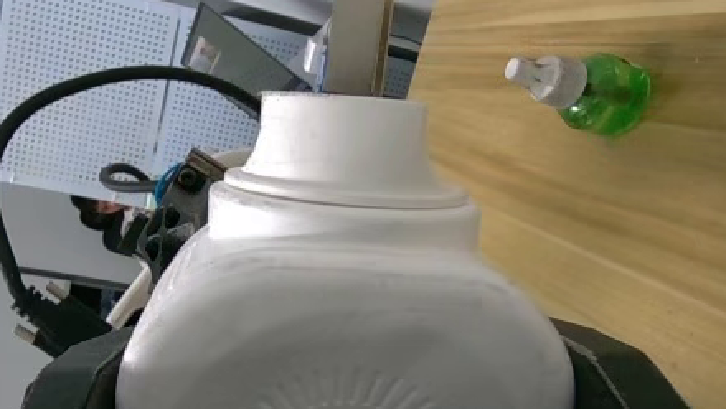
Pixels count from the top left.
the bottle near 598,93 major axis length (inches): 3
true width of the white cap near 555,79 (inches): 1
viewer distance to the white cap near 555,79 (inches): 14
